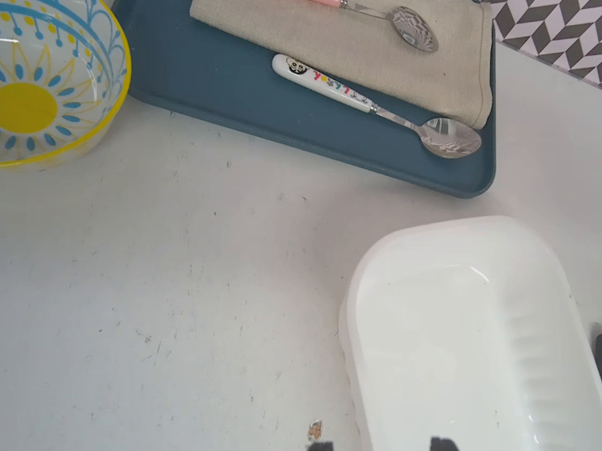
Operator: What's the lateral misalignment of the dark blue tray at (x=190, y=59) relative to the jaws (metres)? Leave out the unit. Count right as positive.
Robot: -0.131
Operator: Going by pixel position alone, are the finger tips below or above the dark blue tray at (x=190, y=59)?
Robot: below
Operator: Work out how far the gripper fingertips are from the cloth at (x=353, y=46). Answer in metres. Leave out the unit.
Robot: 0.315
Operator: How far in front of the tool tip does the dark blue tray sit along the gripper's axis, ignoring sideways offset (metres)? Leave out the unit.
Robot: 0.251
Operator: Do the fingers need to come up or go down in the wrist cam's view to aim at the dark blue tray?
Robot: up
